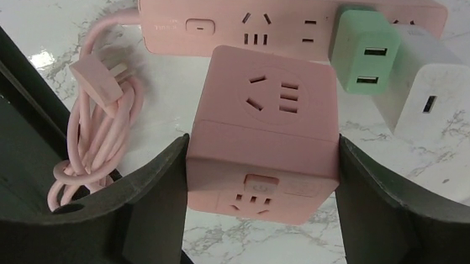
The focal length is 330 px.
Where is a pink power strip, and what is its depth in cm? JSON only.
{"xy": [187, 18], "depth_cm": 20.7}
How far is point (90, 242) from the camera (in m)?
0.060
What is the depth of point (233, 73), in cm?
14.2
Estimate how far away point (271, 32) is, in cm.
21.6
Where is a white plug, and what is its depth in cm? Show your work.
Pixel: (419, 100)
Edge pixels: (405, 140), (435, 38)
Size in the image = √((435 - 405)² + (140 - 38)²) = 106 px
Actual size ≈ 6.4 cm
Depth = focal length · actual size / size in the image = 330 · 6.4 / 106 = 19.9 cm
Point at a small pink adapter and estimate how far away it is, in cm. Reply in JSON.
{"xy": [262, 155], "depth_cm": 12.5}
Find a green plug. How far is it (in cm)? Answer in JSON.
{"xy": [365, 39], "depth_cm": 17.5}
